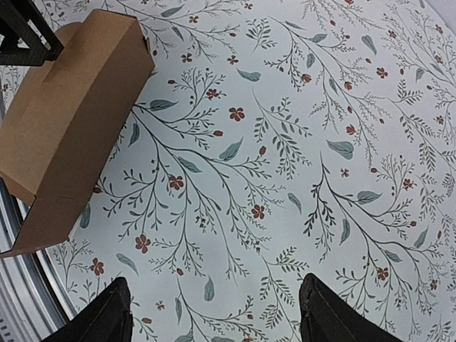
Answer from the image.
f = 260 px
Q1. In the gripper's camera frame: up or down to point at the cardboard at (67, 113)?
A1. Shift up, then it points at the cardboard.

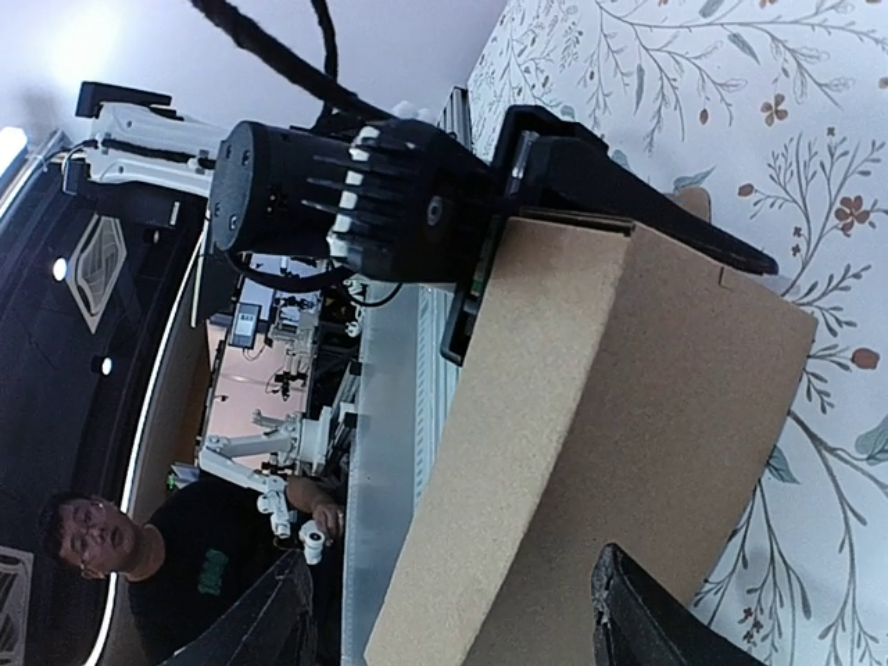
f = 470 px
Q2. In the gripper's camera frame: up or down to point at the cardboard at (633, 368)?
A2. Shift up, then it points at the cardboard at (633, 368).

